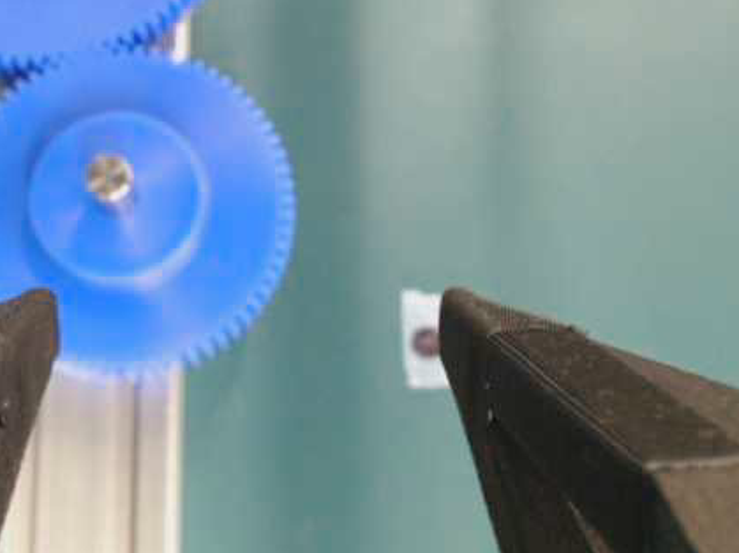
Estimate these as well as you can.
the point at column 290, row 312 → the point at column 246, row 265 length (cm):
5.3
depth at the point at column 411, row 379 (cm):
35.6
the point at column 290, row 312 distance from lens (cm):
35.6
